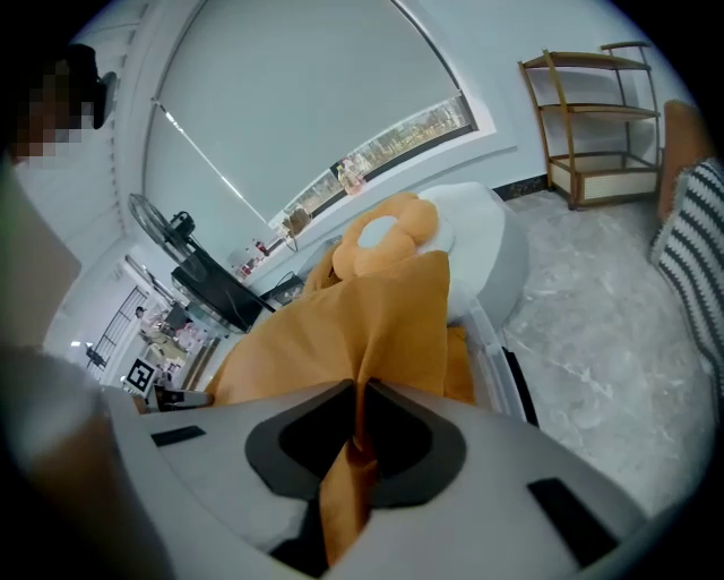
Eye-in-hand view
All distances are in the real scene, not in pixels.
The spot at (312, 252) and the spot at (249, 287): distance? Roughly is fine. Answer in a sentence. The distance is about 1.2 m.
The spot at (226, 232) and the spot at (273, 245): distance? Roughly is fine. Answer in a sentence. The distance is about 0.6 m.
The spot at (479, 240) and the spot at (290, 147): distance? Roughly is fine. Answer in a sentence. The distance is about 1.3 m.
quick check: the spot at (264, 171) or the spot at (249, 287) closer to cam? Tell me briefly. Looks like the spot at (264, 171).
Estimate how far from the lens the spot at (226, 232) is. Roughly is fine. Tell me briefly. Somewhere near 1.6 m.
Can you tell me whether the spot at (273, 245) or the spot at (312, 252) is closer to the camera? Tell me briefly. The spot at (312, 252).
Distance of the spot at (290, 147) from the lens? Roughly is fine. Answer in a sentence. It's about 0.9 m away.
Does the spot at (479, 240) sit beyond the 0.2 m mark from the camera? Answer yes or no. Yes.
